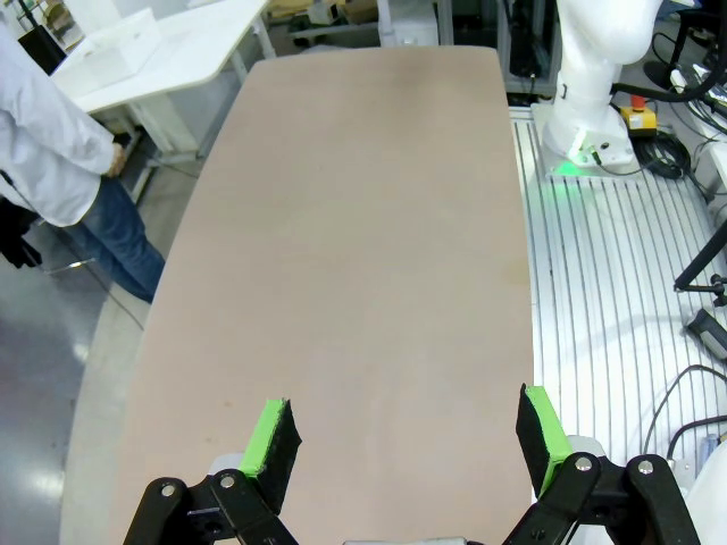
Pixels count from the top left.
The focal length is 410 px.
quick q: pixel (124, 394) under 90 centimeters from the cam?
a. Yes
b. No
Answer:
b.
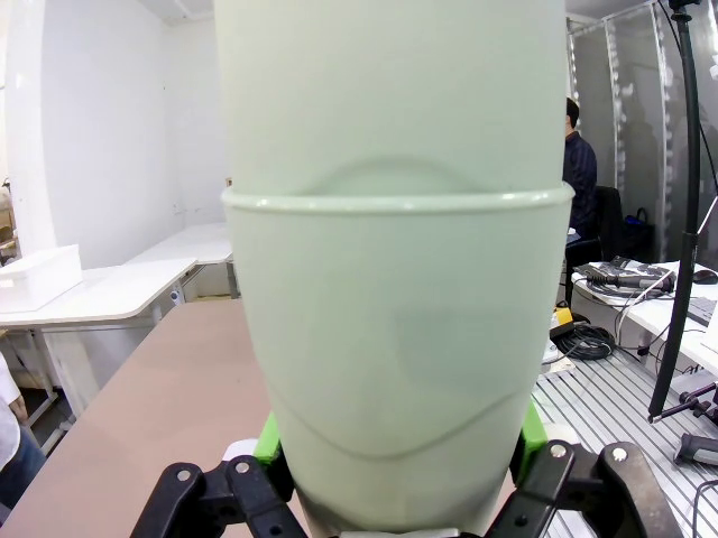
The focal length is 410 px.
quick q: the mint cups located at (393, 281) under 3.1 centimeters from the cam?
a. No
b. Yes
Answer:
a.
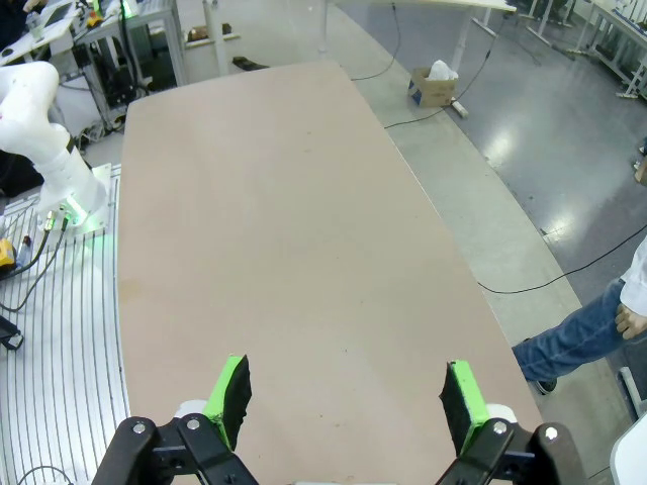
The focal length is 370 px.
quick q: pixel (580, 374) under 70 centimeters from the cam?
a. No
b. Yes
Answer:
a.
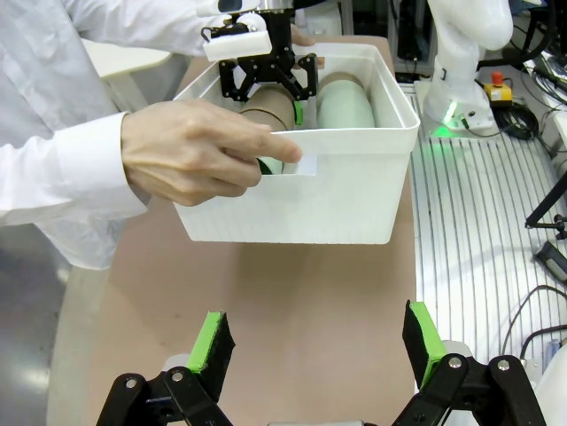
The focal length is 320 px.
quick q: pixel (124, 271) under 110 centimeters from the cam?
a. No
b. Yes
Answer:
b.
